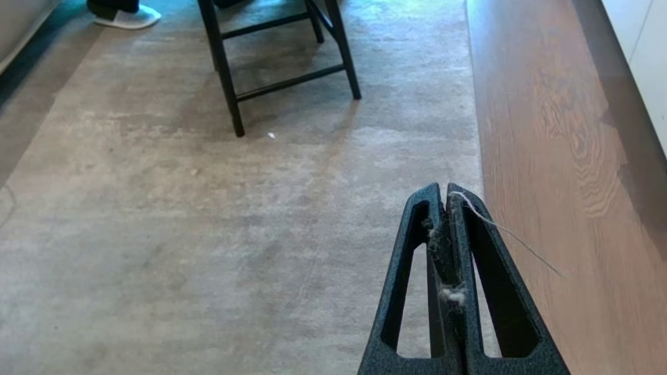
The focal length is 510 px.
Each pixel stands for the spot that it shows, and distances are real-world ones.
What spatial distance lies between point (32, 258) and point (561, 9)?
1980mm

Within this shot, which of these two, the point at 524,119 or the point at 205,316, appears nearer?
the point at 205,316

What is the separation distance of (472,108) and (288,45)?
2.453ft

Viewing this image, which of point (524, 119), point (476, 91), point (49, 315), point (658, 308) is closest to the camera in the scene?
point (658, 308)

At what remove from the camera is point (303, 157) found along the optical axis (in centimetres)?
155.9

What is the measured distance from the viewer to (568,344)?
105.6 cm

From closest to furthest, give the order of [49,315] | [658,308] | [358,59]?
[658,308]
[49,315]
[358,59]

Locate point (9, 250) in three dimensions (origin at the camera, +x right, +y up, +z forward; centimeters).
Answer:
(-87.5, -17.7, 147.2)

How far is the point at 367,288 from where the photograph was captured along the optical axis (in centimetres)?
123.4

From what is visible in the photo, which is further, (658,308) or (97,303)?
(97,303)

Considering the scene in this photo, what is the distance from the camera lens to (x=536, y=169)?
1412 mm

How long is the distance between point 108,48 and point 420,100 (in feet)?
4.053

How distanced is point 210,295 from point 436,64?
3.597 feet

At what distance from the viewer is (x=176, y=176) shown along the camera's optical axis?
5.176 feet

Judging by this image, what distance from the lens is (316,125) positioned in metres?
1.646

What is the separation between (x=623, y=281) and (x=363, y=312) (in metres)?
0.648

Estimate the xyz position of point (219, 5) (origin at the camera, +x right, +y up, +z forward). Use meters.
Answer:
(-0.448, 0.726, 2.148)

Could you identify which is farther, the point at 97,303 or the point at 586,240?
the point at 97,303

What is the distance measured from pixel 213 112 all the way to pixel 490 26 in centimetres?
106.3

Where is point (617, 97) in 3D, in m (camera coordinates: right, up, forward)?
(0.936, 0.301, 1.568)

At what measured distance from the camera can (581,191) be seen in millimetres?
1339

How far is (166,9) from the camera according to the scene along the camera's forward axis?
222.5 cm

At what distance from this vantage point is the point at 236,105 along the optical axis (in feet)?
5.229
